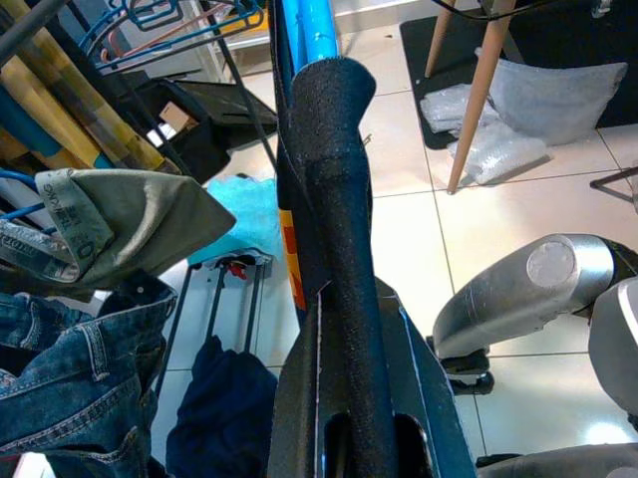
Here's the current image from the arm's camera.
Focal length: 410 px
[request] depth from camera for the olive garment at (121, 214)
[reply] 421 mm
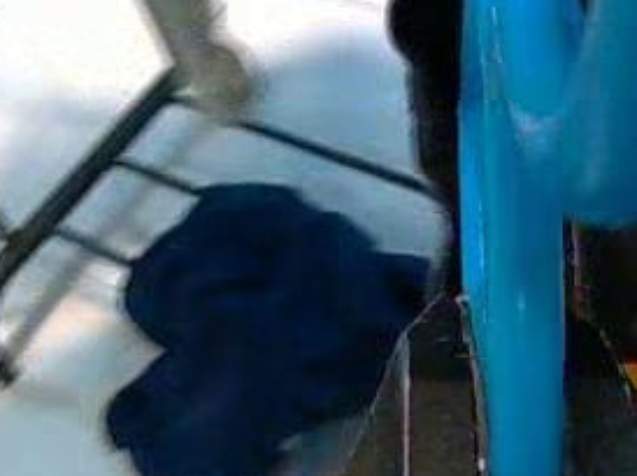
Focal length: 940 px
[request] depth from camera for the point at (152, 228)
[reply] 1082 mm
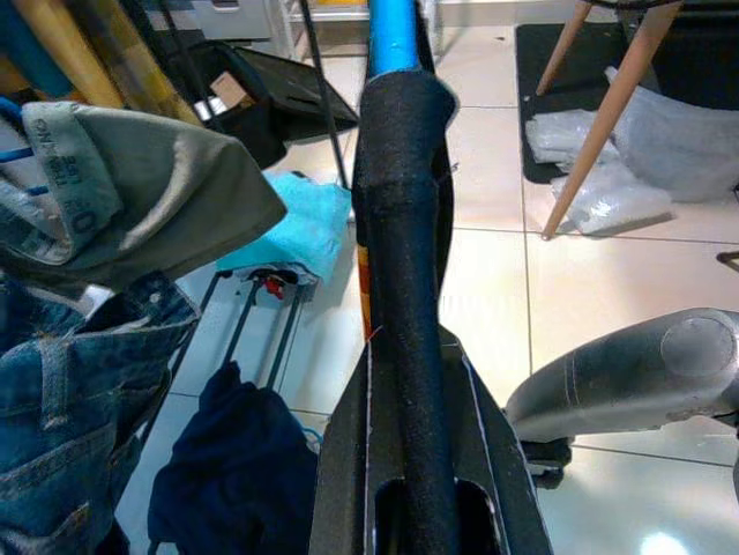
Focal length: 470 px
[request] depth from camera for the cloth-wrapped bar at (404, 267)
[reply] 70 mm
